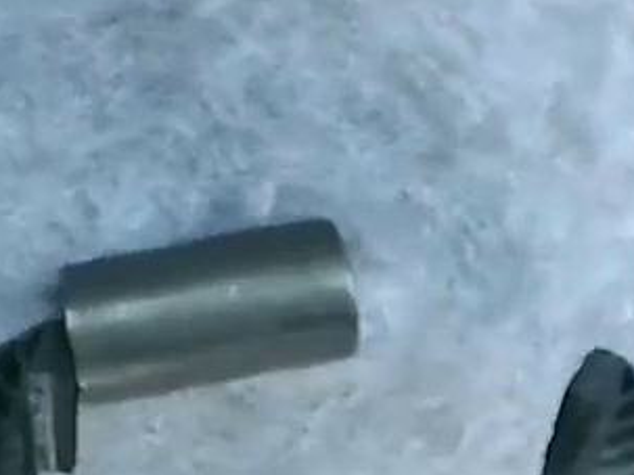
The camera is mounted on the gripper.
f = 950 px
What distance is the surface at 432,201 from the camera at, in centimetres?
approx. 12.5 centimetres
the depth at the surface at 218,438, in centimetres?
approx. 13.1 centimetres
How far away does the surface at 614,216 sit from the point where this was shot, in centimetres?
approx. 13.1 centimetres
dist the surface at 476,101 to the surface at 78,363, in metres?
approx. 0.058 metres
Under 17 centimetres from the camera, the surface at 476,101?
yes
